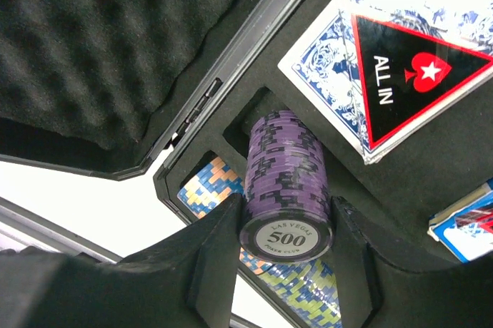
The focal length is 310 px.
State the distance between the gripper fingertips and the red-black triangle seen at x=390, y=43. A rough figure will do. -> 8 centimeters.
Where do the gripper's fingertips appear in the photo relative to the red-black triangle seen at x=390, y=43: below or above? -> Below.
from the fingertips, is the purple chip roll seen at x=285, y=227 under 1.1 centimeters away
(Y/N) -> N.
